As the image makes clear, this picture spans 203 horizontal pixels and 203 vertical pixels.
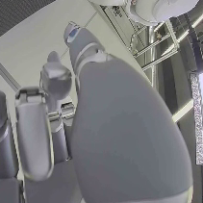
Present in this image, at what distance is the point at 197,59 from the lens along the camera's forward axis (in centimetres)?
59.7

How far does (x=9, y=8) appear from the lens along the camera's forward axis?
0.759 feet

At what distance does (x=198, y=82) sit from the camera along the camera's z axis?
1.903 feet

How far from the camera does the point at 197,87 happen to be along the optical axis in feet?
1.901

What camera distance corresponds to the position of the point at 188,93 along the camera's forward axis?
7.922 feet

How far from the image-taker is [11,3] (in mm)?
228

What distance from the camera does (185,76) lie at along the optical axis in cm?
252.8
